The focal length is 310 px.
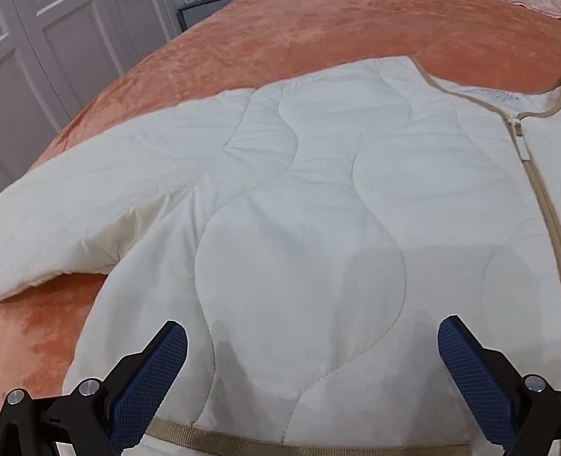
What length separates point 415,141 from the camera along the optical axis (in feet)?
0.609

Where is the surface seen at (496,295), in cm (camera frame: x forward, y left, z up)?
(11.4, -9.8, -3.1)

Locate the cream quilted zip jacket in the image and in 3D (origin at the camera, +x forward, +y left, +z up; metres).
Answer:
(360,225), at (0.153, -0.040, 0.001)

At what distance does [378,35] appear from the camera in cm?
38.7

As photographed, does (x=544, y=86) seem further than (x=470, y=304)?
Yes

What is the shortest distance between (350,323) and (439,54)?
1.226 ft

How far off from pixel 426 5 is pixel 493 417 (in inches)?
30.97

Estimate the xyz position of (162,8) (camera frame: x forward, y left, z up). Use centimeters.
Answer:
(120.1, 63.4, 110.8)

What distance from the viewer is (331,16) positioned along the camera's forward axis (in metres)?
0.496

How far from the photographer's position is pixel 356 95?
0.231m

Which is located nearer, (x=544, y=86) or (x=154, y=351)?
(x=154, y=351)

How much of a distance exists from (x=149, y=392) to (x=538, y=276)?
6.79 inches

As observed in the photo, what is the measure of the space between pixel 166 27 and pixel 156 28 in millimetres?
84

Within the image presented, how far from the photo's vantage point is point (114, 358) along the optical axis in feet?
0.427

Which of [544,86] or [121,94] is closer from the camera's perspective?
[544,86]

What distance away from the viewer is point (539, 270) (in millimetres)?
113

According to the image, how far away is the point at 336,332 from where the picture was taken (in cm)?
12.2

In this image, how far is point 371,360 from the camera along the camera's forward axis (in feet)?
0.366
